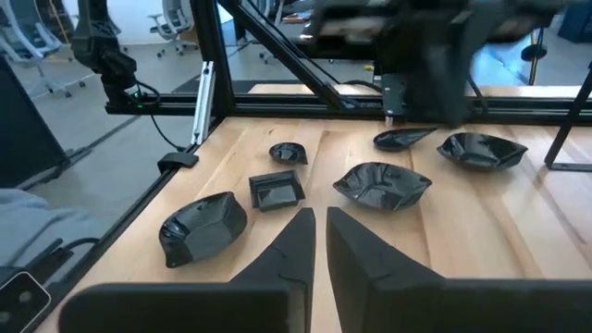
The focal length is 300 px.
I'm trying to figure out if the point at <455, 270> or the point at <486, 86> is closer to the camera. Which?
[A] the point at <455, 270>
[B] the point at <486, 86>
A

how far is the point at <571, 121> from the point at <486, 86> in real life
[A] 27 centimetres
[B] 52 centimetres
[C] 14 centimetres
A

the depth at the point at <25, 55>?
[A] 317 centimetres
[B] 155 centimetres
A

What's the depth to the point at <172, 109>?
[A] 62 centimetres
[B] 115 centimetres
A

